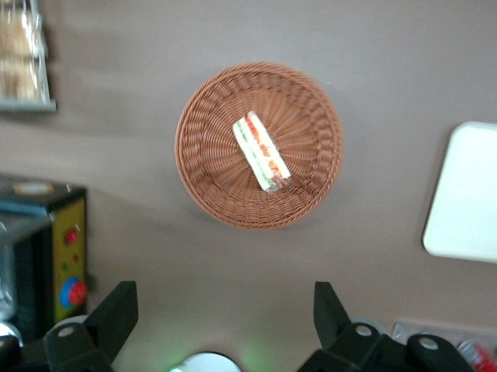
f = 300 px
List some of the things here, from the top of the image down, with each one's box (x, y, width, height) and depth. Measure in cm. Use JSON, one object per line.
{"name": "packaged bread", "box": [0, 9, 43, 48], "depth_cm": 50.7}
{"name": "packaged bread", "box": [0, 58, 43, 44], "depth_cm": 52.8}
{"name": "brown wicker basket", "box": [175, 62, 168, 167], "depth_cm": 55.2}
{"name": "white tray", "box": [423, 122, 74, 140], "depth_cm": 59.9}
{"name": "black and yellow machine", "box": [0, 174, 87, 169], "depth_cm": 52.8}

